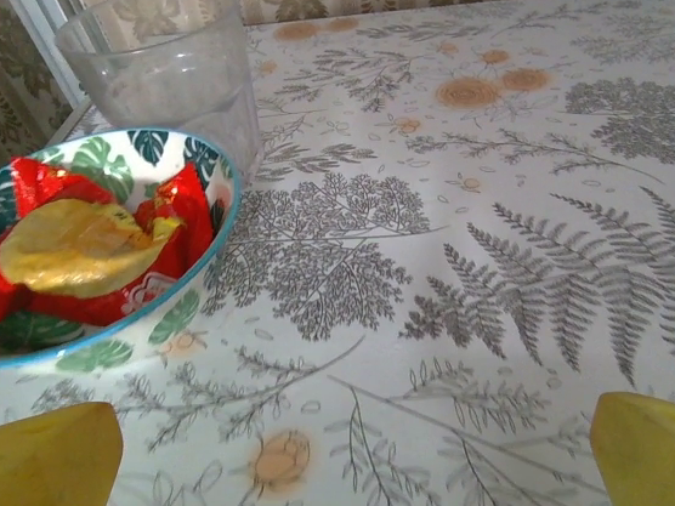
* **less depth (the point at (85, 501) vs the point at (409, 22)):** the point at (85, 501)
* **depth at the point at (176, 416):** 6.9 inches
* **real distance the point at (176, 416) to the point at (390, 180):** 6.1 inches
